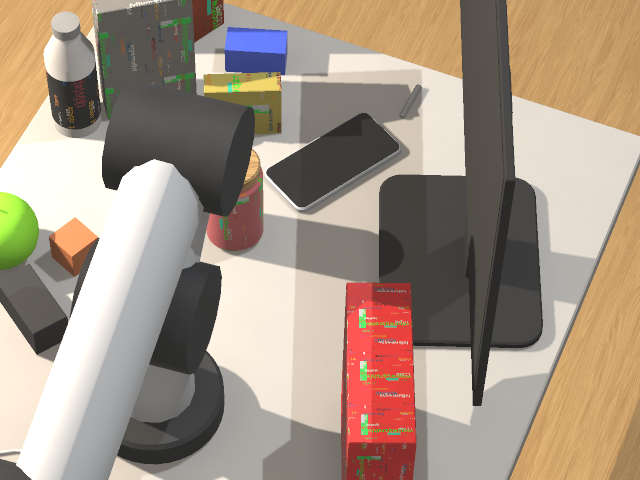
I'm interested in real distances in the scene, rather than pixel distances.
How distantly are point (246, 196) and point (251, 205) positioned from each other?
0.020 metres

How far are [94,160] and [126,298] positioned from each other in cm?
47.6

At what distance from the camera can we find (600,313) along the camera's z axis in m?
3.119

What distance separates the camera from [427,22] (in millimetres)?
3471

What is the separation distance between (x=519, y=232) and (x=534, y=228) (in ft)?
0.057

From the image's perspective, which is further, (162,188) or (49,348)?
(49,348)

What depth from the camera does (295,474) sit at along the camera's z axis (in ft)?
6.590

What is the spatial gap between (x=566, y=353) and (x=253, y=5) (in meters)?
0.858

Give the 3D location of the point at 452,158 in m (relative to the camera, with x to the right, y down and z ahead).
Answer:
(0.146, -0.090, 2.249)

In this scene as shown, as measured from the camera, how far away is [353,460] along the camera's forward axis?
181.1 centimetres

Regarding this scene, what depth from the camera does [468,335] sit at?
2098 mm

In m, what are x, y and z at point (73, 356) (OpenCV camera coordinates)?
(-0.215, 0.102, 1.776)

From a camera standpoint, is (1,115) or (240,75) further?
(1,115)

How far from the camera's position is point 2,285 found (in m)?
2.090

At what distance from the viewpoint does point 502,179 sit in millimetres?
1632

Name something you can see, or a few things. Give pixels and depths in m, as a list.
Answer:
- cube [72, 245]: 2.125 m
- block [33, 308]: 2.074 m

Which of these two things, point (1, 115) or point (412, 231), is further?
point (1, 115)

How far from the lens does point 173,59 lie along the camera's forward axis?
7.283ft
